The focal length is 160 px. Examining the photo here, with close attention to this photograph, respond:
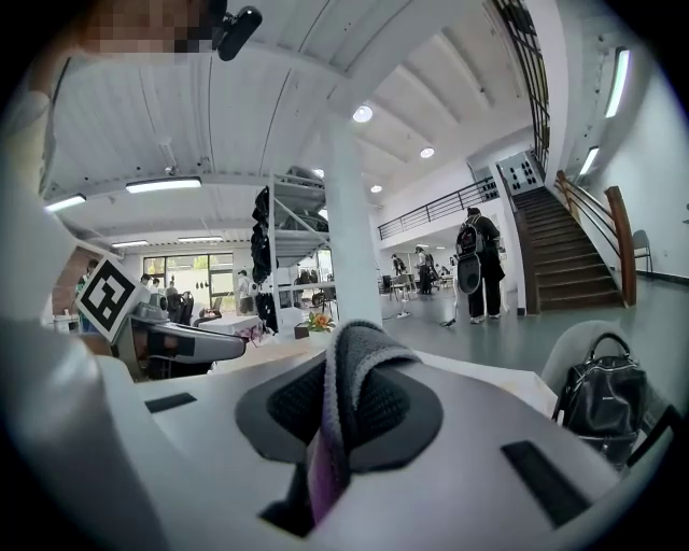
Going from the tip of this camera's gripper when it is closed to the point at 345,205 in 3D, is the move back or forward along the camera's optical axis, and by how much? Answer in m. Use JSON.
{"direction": "forward", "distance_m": 1.034}

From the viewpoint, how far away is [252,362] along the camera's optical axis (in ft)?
1.613

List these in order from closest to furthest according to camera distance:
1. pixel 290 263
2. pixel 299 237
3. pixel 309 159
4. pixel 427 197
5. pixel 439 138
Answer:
pixel 299 237 → pixel 309 159 → pixel 290 263 → pixel 439 138 → pixel 427 197

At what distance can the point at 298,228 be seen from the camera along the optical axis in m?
1.285

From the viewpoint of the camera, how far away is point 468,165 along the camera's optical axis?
4061 millimetres

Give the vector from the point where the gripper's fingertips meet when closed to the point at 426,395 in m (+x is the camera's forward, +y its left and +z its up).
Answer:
(-0.056, -0.039, 0.004)

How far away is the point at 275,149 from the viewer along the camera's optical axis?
72.48 inches

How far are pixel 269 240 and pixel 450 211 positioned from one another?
5899mm

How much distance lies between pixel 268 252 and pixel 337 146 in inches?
40.71

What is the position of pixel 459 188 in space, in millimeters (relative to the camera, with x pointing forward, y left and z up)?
(4518, -3866, 2748)

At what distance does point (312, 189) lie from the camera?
4.475ft

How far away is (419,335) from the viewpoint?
6.033 feet

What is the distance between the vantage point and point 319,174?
140.5 centimetres

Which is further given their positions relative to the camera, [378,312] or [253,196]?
[253,196]

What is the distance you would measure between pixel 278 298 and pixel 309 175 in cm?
108.7

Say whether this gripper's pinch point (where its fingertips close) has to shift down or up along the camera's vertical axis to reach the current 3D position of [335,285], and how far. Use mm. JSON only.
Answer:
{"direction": "down", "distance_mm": 65}

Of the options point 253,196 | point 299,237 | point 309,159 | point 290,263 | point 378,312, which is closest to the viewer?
point 378,312

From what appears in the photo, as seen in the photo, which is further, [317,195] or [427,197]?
[427,197]

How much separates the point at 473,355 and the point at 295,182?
2155 mm

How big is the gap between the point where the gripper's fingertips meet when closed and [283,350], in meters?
0.617

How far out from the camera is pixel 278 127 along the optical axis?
1.500 m

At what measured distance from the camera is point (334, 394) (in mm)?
83

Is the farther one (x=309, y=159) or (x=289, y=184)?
(x=309, y=159)

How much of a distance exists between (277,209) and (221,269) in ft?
14.526

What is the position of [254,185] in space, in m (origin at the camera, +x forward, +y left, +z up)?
(2.283, 1.463, 1.374)

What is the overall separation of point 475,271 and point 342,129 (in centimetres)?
210.6

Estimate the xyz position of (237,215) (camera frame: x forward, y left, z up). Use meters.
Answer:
(3.441, 2.604, 1.320)
